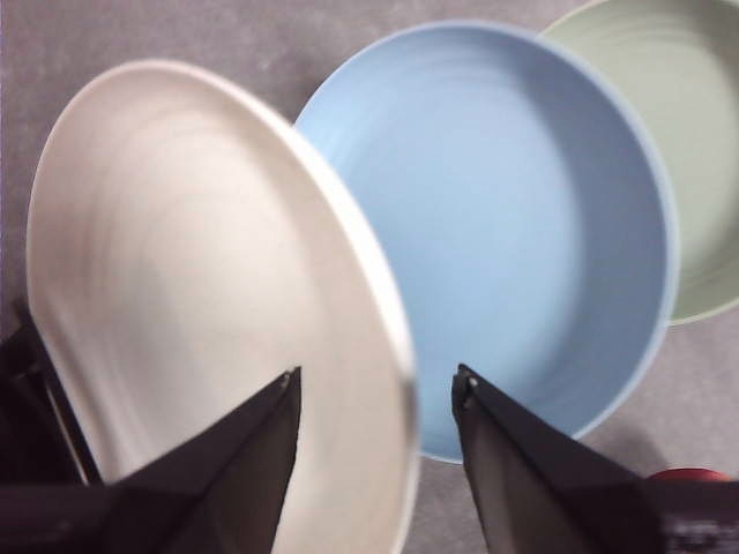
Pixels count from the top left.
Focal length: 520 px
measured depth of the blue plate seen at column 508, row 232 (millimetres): 247
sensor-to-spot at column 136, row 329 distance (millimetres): 218
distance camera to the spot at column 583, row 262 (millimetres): 225
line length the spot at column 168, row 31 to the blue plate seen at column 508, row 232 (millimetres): 287
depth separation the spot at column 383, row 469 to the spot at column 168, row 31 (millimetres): 228
